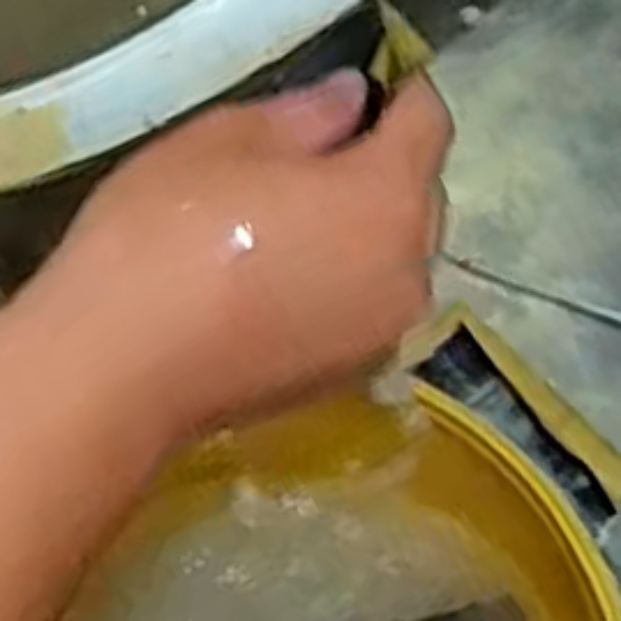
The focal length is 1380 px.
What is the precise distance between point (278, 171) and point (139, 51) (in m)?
0.20

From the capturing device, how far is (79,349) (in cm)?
35.3

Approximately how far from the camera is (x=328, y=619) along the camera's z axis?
56.5 cm

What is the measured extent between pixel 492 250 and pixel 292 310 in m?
0.42

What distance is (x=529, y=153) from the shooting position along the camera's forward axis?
77.7cm

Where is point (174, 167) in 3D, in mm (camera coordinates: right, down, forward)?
(-36, -38, 370)

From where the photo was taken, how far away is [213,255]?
35.7cm

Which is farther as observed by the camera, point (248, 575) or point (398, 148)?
point (248, 575)

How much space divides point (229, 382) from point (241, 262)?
0.03 m

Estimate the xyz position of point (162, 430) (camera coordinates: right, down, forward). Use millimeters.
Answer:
(-37, 30, 356)

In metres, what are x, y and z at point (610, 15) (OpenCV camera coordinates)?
(0.177, -0.174, 0.800)

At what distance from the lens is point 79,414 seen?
0.35m

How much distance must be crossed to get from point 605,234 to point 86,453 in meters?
0.47

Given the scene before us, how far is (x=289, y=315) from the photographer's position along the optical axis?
36.1 centimetres

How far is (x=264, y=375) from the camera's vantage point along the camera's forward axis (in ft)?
1.20

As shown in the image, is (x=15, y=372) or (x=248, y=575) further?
(x=248, y=575)

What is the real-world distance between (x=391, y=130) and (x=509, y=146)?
0.39m

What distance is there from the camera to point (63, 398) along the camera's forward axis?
13.79 inches

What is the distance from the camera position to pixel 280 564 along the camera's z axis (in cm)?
57.7

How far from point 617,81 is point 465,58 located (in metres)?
0.09
